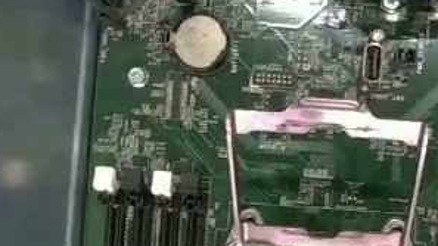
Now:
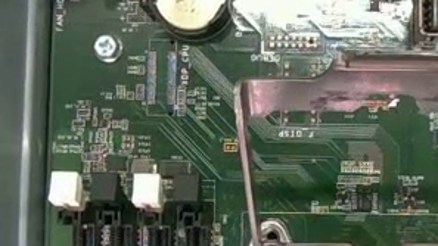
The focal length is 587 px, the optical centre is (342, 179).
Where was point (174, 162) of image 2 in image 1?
[182, 163]
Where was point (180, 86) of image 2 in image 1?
[189, 107]
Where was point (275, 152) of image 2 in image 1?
[255, 159]
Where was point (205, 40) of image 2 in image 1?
[209, 74]
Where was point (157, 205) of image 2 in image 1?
[168, 194]
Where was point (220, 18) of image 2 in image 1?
[220, 60]
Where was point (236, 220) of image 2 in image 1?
[225, 206]
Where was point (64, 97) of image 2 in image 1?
[103, 111]
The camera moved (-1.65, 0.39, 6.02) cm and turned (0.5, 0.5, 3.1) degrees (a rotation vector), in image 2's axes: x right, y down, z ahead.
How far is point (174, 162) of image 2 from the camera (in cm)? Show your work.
Same point in image 1: (182, 163)
Lens distortion: small
With the camera's turn undone = (182, 163) rotated by (-0.5, -0.5, -3.1) degrees = (176, 177)
Shift in y = 177 - 162 = 15 px
Pixels from centre = 177 - 179 = -2 px
Depth = (focal length · move down - pixels from centre · move ahead) / shift = (587 · 0.39 - (-2) · 6.02) / 15 = (228.93 - (-12.04)) / 15 = 240.97 / 15 = 16.1 cm
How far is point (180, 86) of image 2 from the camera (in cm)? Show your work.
Same point in image 1: (189, 107)
Lens distortion: small
With the camera's turn undone = (189, 107) rotated by (-0.5, -0.5, -3.1) degrees = (180, 121)
Shift in y = 121 - 86 = 35 px
Pixels from centre = 121 - 179 = -58 px
Depth = (focal length · move down - pixels from centre · move ahead) / shift = (587 · 0.39 - (-58) · 6.02) / 35 = (228.93 - (-349.16)) / 35 = 578.09 / 35 = 16.5 cm
